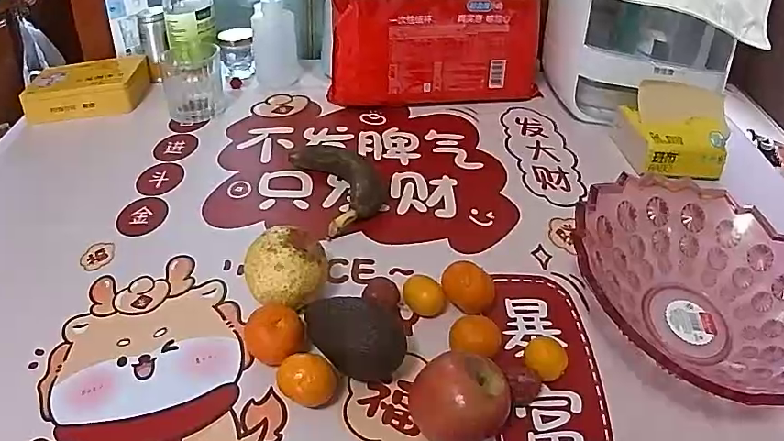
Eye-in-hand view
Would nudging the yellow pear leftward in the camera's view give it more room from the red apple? yes
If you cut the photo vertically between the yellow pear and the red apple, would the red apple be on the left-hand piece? no
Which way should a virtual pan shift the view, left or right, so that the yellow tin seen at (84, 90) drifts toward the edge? right
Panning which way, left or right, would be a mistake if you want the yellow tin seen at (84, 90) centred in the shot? right
